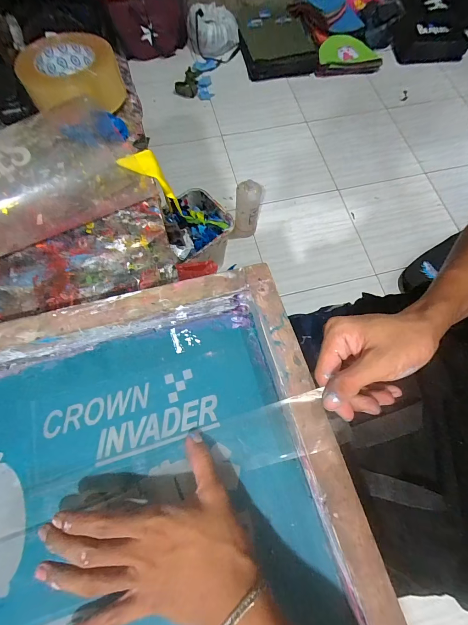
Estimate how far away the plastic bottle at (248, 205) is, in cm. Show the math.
Edge pixels: (250, 179), (247, 237)
Actual size ≈ 20.4 cm
Apparent size = √((250 - 247)² + (237 - 179)²) = 58 px
Focal length ≈ 300 px
Depth = focal length · actual size / apparent size = 300 · 20.4 / 58 = 105.5 cm
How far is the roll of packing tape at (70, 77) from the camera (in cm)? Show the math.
Edge pixels: (15, 72), (120, 72)
Actual size ≈ 14.5 cm
Apparent size = 120 - 15 = 105 px
Depth = focal length · actual size / apparent size = 300 · 14.5 / 105 = 41.4 cm
